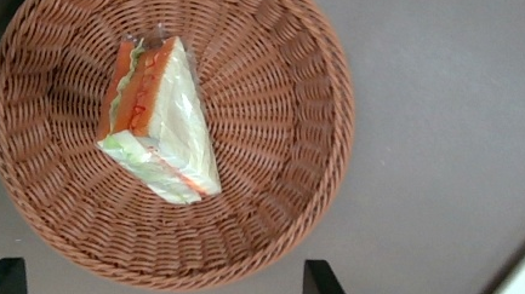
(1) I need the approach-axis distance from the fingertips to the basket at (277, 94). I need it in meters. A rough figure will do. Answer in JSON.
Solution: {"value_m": 0.25}
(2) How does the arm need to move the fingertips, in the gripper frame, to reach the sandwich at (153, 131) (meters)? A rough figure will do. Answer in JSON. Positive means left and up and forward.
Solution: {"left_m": 0.02, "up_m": 0.02, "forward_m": 0.14}
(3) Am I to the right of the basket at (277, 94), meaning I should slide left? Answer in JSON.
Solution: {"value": false}
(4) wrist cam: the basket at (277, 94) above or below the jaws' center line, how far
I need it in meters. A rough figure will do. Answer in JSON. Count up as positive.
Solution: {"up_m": 0.03}
